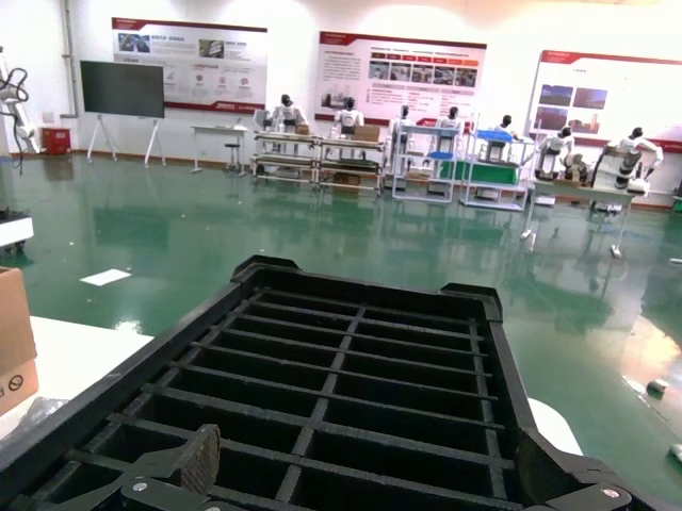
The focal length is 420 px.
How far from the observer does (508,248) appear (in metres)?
4.051

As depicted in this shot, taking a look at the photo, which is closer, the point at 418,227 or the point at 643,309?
the point at 643,309

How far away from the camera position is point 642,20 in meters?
5.276

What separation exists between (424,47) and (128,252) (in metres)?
4.741

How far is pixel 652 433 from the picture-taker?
1.724 metres

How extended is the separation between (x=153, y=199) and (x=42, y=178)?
171.0 centimetres

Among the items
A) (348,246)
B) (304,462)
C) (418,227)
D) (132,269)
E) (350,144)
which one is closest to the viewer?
(304,462)

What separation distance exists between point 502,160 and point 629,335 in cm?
337.7

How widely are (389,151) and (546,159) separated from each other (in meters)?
1.995

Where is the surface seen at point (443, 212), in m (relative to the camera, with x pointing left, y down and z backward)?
(-1.269, -0.580, -5.277)

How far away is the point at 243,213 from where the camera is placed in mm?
4421

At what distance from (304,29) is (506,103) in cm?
302.7

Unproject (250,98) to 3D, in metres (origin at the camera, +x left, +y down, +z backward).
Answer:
(1.363, -2.365, -6.152)

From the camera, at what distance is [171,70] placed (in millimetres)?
6123

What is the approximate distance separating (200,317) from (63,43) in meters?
7.573

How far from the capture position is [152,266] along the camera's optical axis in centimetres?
290.9

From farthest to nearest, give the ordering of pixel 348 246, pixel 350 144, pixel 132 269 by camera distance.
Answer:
pixel 350 144 > pixel 348 246 > pixel 132 269

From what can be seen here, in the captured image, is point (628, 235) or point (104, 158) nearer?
point (628, 235)

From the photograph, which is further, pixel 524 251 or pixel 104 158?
pixel 104 158

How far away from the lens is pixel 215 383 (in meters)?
0.380

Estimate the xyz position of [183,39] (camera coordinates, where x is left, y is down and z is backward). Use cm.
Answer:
(231.3, -317.3, -600.5)

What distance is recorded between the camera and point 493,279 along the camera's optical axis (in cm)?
325.0

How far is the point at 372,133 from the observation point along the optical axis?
568.9cm
